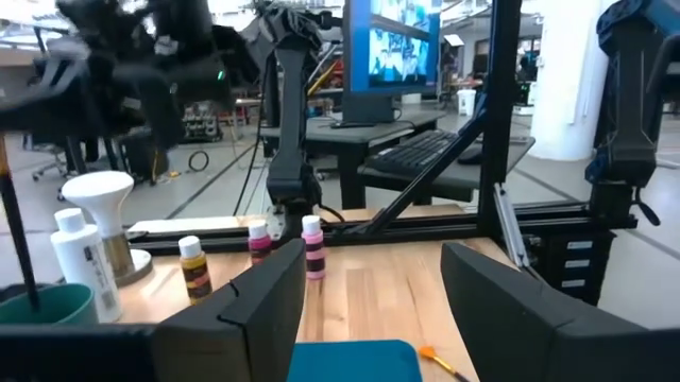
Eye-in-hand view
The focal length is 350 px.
Input: Tell the distance of the fingers tips to the teal cup at 67,298.
(A) 375mm
(B) 534mm
(C) 185mm
(D) 263mm
Output: A
